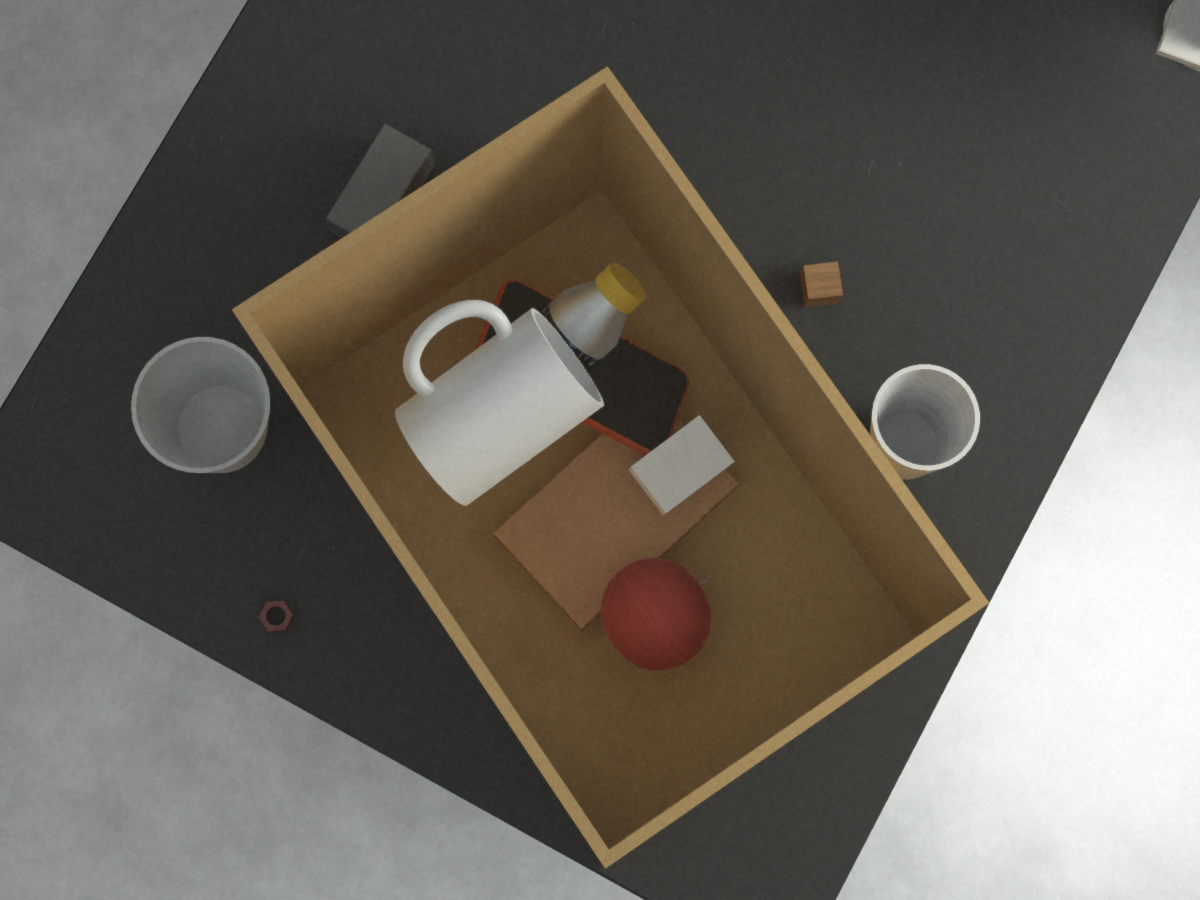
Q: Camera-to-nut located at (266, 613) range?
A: About 4.8 ft
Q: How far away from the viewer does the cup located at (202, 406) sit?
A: About 4.9 ft
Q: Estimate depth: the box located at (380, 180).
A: About 4.9 ft
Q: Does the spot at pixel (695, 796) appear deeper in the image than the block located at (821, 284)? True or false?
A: False
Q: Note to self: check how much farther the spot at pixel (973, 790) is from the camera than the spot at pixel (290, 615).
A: About 2.3 ft
